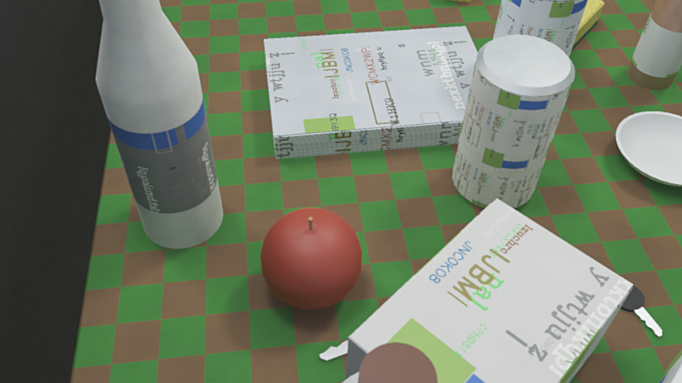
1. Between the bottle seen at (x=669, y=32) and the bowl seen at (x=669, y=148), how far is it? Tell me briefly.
Around 0.103 meters.
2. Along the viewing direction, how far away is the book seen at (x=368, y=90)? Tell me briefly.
0.565 meters or so.
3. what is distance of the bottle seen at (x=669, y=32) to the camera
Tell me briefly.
Around 0.569 meters.
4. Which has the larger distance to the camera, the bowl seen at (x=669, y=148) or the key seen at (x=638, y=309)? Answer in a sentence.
The bowl is the more distant one.
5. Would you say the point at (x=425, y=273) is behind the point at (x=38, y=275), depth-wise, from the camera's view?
no
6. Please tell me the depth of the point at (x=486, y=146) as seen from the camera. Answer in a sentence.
It's 0.464 meters away.
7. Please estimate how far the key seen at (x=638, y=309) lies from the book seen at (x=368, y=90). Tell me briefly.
About 0.273 meters.
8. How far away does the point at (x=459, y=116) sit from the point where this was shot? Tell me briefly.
Maybe 0.544 meters.
